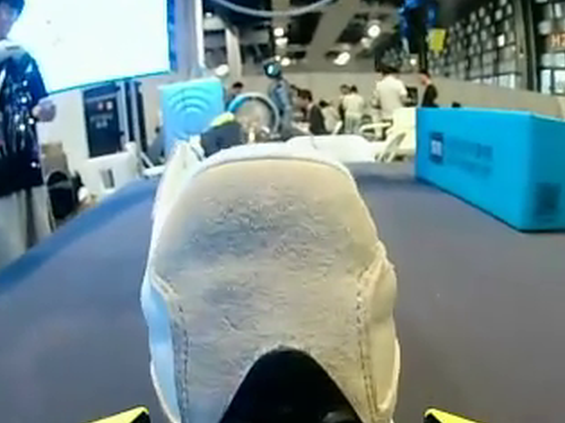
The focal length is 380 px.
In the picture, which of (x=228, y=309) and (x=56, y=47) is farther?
(x=56, y=47)

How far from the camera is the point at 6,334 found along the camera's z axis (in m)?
0.233

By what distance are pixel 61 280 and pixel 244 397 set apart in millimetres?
346

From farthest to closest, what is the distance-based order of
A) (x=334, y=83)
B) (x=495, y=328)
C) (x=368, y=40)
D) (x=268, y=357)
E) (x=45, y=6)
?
(x=368, y=40) → (x=334, y=83) → (x=45, y=6) → (x=495, y=328) → (x=268, y=357)

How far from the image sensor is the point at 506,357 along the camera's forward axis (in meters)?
0.178

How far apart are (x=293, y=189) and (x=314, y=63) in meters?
6.843

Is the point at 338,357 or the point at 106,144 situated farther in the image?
the point at 106,144

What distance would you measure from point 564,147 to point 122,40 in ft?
6.262

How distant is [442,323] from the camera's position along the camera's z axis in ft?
0.723

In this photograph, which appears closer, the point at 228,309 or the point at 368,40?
the point at 228,309

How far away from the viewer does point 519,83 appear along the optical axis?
5354 mm

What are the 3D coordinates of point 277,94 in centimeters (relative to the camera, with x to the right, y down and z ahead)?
(-5.0, -107.6, 332.8)

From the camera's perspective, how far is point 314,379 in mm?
67

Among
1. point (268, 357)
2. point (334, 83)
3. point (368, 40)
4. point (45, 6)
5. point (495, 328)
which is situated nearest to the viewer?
point (268, 357)

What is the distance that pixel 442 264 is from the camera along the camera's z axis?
309 millimetres

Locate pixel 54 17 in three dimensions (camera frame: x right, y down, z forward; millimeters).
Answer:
(-1142, -1059, 1497)

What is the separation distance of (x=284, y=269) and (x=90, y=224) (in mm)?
549

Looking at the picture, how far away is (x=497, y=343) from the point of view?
19.2 cm

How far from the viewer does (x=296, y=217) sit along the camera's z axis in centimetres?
7.6

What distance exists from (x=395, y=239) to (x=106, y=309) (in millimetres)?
283

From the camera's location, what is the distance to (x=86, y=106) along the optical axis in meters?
4.294

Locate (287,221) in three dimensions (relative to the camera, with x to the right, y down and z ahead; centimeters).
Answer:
(0.1, 0.2, 7.5)

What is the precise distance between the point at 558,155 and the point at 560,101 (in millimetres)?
6569
